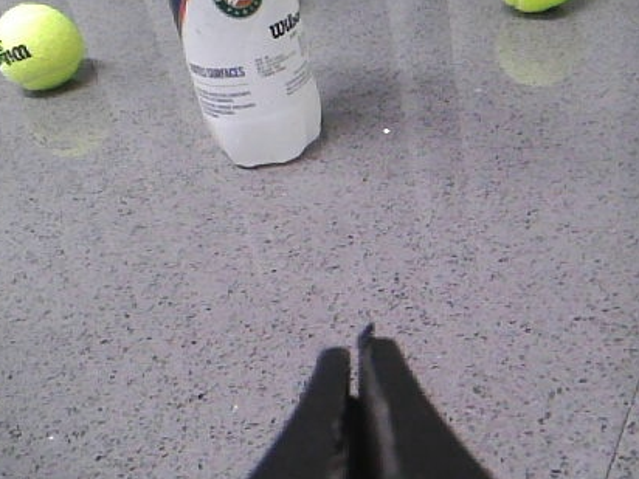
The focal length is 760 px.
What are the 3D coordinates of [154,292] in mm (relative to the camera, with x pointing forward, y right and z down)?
(390, -83, 26)

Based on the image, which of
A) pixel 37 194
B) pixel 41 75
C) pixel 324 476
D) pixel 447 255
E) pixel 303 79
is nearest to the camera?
pixel 324 476

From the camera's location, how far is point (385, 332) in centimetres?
33.5

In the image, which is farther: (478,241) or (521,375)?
(478,241)

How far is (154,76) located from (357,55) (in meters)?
0.165

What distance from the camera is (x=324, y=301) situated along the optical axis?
35.8 centimetres

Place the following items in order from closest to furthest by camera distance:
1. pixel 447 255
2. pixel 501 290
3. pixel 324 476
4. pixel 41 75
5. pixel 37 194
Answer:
pixel 324 476 → pixel 501 290 → pixel 447 255 → pixel 37 194 → pixel 41 75

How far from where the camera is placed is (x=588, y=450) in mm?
271

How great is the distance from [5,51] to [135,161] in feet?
0.547

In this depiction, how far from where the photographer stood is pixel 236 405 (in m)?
0.320

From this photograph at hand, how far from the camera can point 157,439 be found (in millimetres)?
315

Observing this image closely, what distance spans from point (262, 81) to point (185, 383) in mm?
174

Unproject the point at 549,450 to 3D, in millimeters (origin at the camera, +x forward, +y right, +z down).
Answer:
(274, 82, 75)

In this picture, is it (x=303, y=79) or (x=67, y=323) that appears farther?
(x=303, y=79)

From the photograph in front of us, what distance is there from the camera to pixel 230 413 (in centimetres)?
31.8

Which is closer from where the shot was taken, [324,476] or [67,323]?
[324,476]

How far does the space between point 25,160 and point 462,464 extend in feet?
1.664

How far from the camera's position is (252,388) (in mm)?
326

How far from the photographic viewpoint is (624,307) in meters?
0.318

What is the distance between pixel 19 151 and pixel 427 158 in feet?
0.966

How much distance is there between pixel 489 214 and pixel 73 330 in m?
0.213

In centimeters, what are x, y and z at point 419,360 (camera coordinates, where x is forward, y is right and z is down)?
(31.9, 4.2, 5.0)

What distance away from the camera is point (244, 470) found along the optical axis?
295 mm
